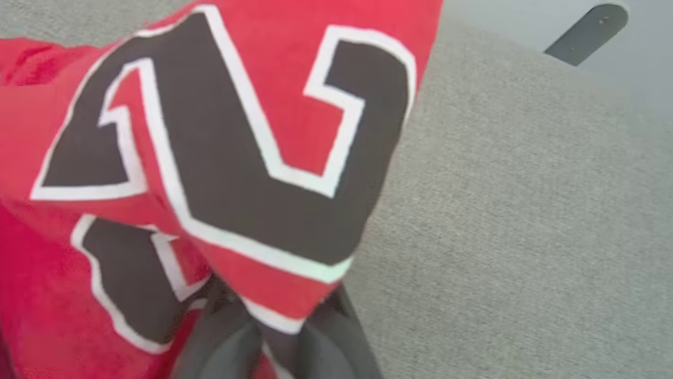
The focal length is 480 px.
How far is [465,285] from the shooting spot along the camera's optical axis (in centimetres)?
25.7

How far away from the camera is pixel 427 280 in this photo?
0.251 meters

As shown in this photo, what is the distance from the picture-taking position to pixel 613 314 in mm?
282

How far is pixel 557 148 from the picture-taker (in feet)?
1.025

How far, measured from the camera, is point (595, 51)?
2.047ft

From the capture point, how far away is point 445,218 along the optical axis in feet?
0.874

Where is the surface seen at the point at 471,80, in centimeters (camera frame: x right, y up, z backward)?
(8.4, 6.9, -31.2)

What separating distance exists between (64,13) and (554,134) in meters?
0.296

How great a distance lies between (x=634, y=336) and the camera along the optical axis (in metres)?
0.281

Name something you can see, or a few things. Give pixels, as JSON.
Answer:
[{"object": "dark bracket", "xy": [584, 31]}, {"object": "garment", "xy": [195, 156]}]

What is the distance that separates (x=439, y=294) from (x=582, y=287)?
0.087 m

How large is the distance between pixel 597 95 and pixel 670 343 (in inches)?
6.21

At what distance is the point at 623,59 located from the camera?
0.636m

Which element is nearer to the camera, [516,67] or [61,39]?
[61,39]

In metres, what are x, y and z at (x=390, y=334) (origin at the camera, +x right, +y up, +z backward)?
(0.024, -0.067, -0.236)

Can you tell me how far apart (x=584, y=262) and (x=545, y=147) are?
0.229ft

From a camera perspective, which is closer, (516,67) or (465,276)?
(465,276)

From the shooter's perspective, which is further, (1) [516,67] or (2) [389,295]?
(1) [516,67]
